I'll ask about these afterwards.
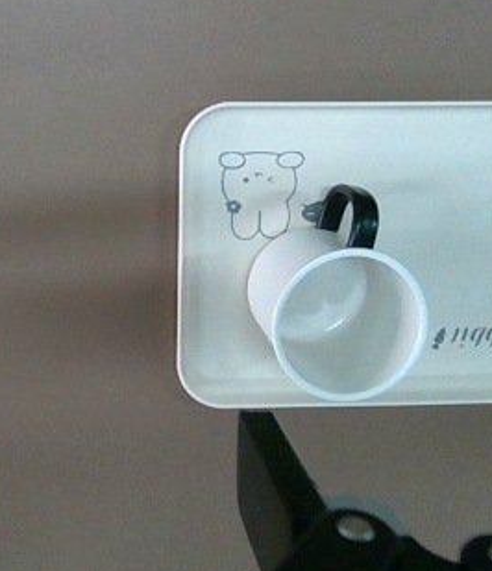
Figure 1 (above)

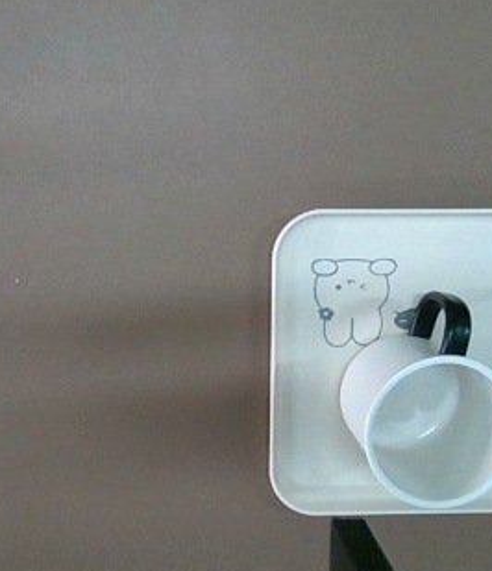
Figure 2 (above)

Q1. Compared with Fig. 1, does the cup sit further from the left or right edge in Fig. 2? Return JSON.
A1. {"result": "left"}

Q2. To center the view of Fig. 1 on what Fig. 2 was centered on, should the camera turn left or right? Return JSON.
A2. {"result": "left"}

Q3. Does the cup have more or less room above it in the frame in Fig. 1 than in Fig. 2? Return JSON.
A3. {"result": "less"}

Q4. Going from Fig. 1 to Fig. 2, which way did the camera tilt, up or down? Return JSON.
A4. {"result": "up"}

